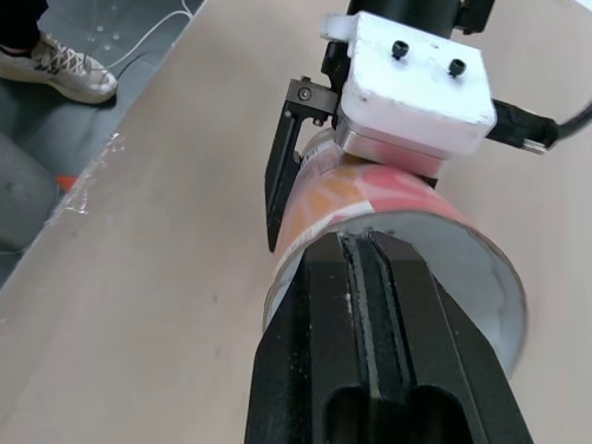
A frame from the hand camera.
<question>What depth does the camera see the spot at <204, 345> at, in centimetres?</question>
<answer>Around 23.4 centimetres.</answer>
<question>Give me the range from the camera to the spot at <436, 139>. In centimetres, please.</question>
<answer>Around 13.4 centimetres.</answer>
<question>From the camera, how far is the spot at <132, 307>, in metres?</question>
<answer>Around 0.229 metres.</answer>
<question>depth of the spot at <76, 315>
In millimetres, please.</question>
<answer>Around 220 millimetres.</answer>
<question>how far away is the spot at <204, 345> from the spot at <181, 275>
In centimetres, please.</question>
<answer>Around 3.7 centimetres.</answer>
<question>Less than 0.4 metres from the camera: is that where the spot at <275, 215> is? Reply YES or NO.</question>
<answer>YES.</answer>
